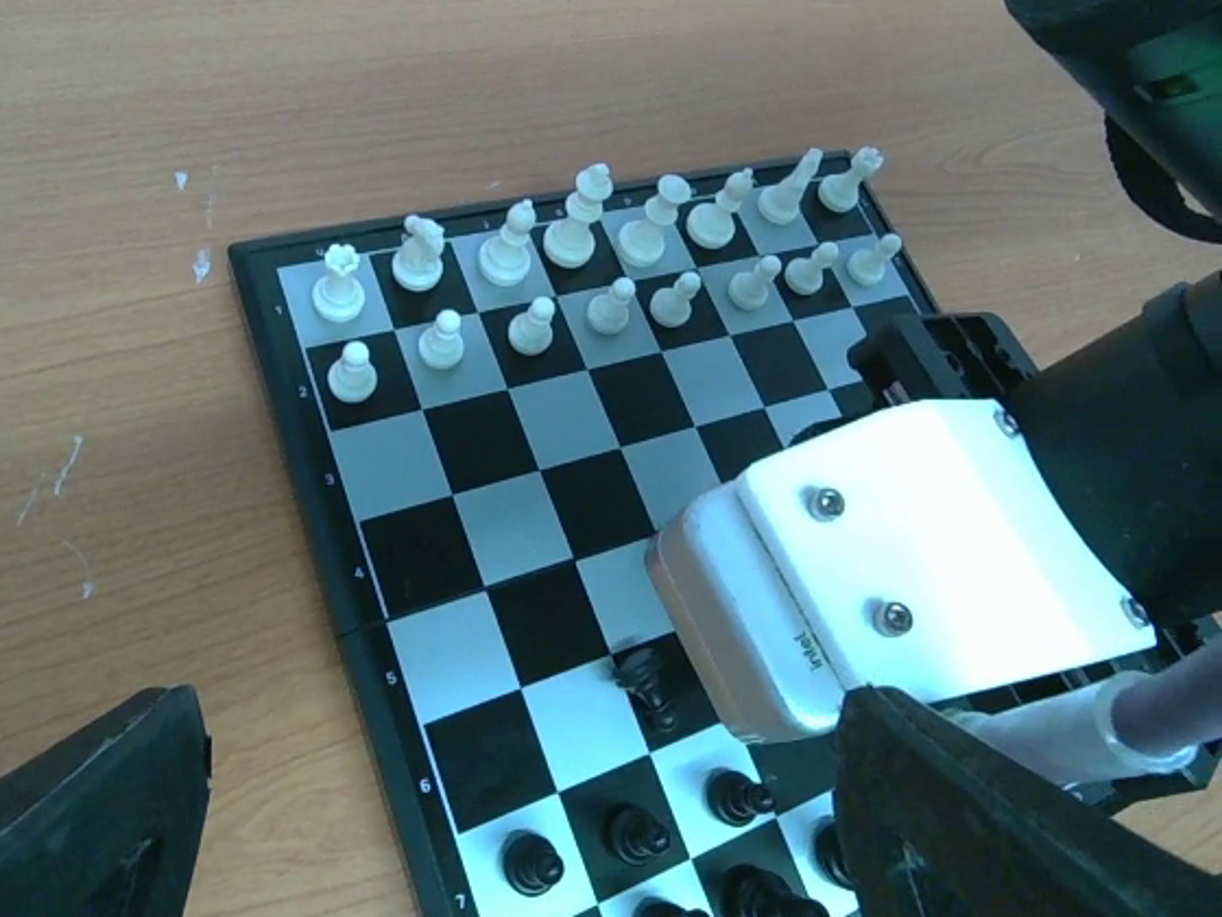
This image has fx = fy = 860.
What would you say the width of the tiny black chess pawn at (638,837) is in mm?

The breadth of the tiny black chess pawn at (638,837) is about 16 millimetres.

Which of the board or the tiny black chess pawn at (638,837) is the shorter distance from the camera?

When the board and the tiny black chess pawn at (638,837) are compared by distance to the camera, the closer is the tiny black chess pawn.

